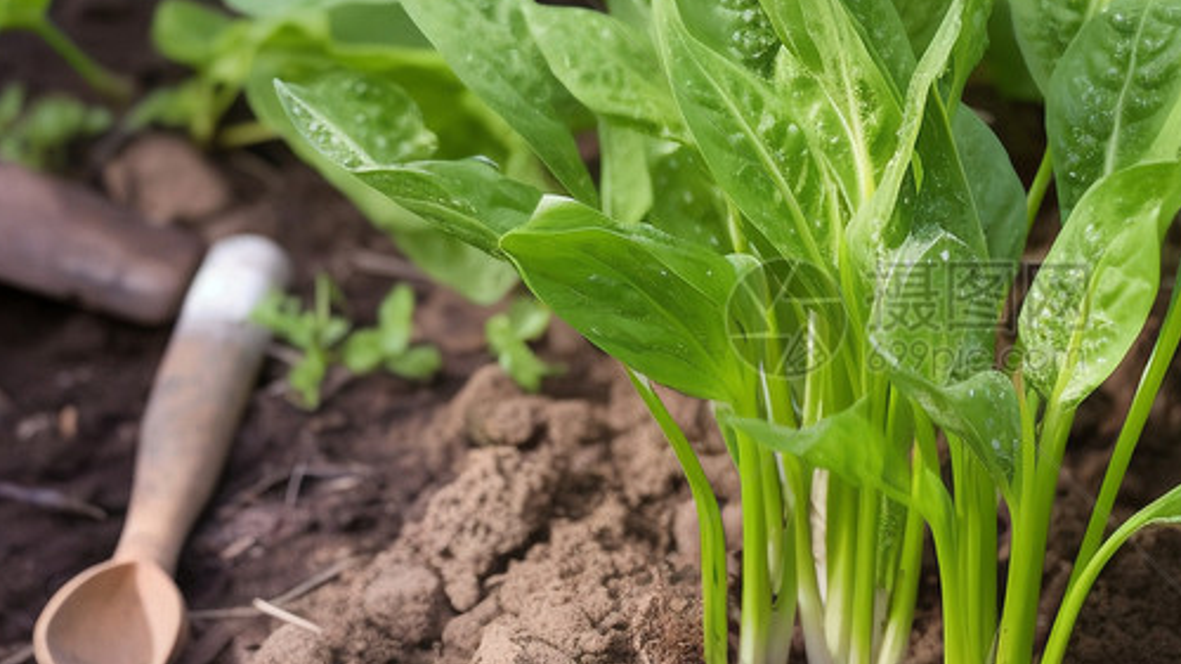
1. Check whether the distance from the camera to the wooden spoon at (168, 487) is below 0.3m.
no
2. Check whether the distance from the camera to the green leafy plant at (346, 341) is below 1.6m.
yes
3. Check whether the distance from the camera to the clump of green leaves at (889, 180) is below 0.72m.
yes
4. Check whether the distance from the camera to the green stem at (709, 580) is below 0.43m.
no
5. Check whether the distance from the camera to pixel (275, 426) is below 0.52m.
no
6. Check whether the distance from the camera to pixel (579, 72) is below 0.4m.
no
